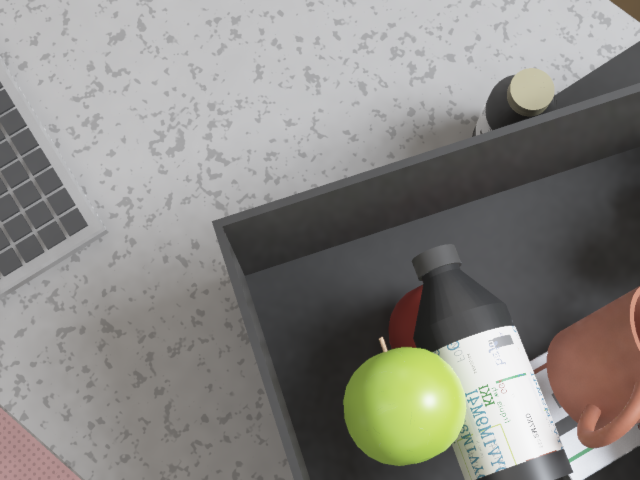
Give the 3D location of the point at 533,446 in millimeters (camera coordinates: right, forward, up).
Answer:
(126, 579, -122)

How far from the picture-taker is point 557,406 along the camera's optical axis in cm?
70.1

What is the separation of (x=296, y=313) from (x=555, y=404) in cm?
20.0

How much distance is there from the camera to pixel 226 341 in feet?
2.44

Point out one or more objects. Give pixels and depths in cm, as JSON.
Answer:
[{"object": "mug", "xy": [599, 371], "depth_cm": 58.6}]

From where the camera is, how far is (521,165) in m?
0.69

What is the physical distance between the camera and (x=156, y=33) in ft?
2.61

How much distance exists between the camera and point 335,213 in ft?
2.13

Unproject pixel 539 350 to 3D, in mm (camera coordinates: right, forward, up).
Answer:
(164, 736, -83)

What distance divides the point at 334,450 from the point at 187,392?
0.12 meters

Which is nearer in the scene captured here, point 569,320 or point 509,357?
point 509,357

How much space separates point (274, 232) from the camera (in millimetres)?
645

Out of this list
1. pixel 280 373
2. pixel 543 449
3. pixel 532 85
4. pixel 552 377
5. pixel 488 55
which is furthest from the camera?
pixel 488 55

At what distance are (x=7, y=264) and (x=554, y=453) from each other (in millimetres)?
419

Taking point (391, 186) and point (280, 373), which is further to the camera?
point (280, 373)

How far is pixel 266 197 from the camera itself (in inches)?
30.20

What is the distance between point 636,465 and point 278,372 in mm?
270

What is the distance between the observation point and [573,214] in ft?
2.49
